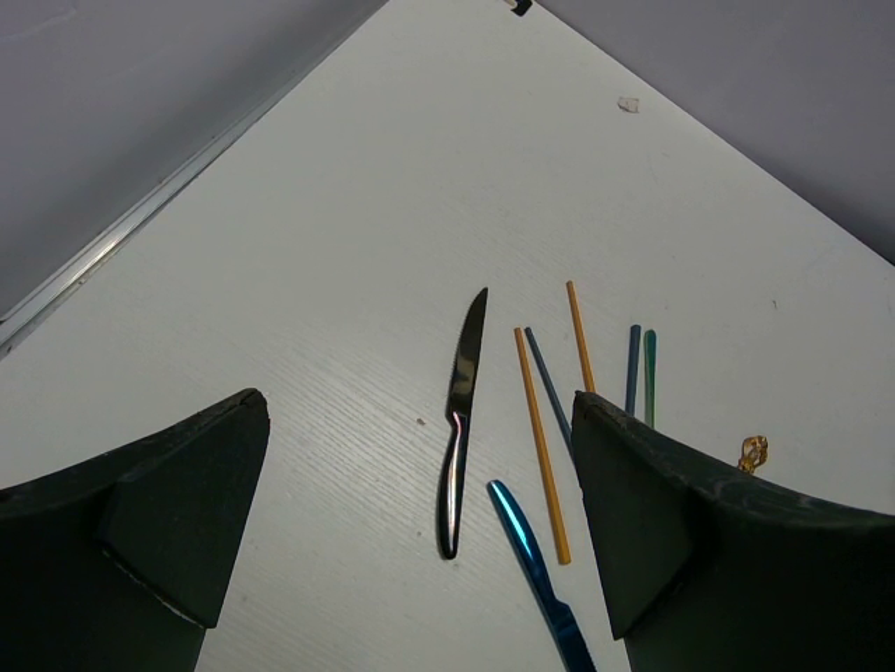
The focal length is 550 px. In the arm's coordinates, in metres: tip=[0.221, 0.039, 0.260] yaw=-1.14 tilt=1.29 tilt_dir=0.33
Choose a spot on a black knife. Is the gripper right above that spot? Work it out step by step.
Black knife: at (462, 391)
Going straight down, the gripper lands at: (310, 501)
Error right in the picture ≈ 0.109 m
Error up in the picture ≈ 0.086 m
Picture right, in the arm's axes = (cos(yaw), sin(yaw)) = (cos(-1.14), sin(-1.14)) = (0.418, -0.909)
Picture up, in the arm's axes = (-sin(yaw), cos(yaw)) = (0.909, 0.418)
Move = error right × picture right + error up × picture up = 0.109 × (0.418, -0.909) + 0.086 × (0.909, 0.418) = (0.124, -0.063) m
Target = tip + move = (0.221, 0.039) + (0.124, -0.063) = (0.345, -0.024) m
Length of the move = √(0.124² + (-0.063)²) = 0.139 m
Lined up (within 0.02 m)? 0.139 ≥ 0.02, so no
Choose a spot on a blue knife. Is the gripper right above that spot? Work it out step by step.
Blue knife: at (574, 650)
Going straight down, the gripper lands at: (310, 501)
Error right in the picture ≈ 0.193 m
Error up in the picture ≈ -0.097 m
Picture right, in the arm's axes = (cos(yaw), sin(yaw)) = (cos(-1.14), sin(-1.14)) = (0.418, -0.909)
Picture up, in the arm's axes = (-sin(yaw), cos(yaw)) = (0.909, 0.418)
Move = error right × picture right + error up × picture up = 0.193 × (0.418, -0.909) + (-0.097) × (0.909, 0.418) = (-0.007, -0.216) m
Target = tip + move = (0.221, 0.039) + (-0.007, -0.216) = (0.214, -0.177) m
Length of the move = √((-0.007)² + (-0.216)²) = 0.216 m
Lined up (within 0.02 m)? 0.216 ≥ 0.02, so no
